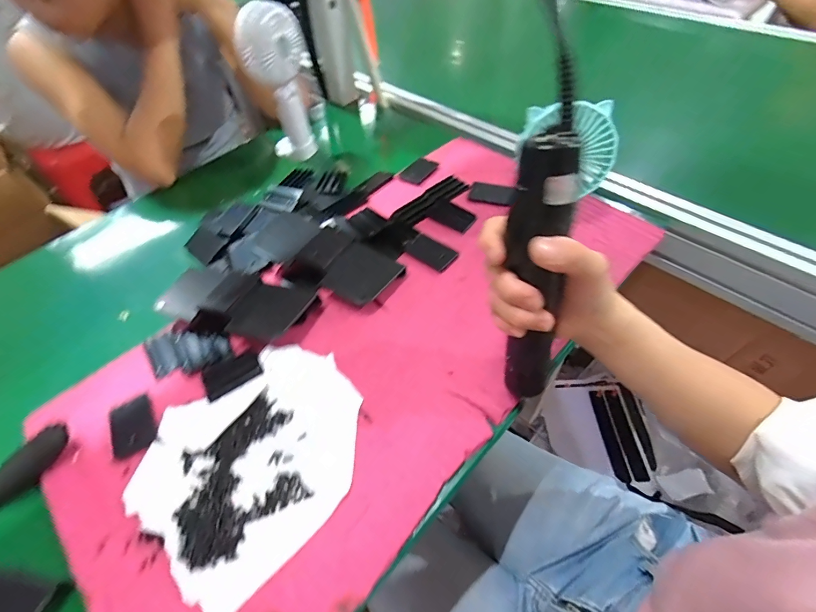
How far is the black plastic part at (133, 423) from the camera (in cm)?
35.5
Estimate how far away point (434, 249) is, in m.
0.458
